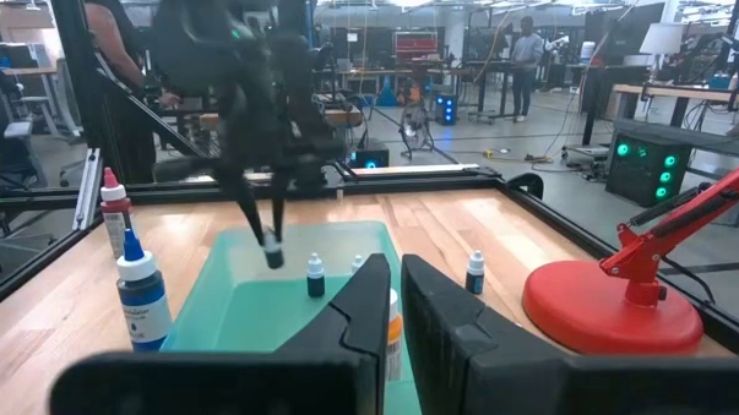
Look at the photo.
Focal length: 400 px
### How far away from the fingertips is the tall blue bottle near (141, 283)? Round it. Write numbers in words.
Nine inches.

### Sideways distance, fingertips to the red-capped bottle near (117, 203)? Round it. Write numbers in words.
Left: nine inches.

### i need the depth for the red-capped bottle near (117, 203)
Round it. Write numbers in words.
Fifteen inches.

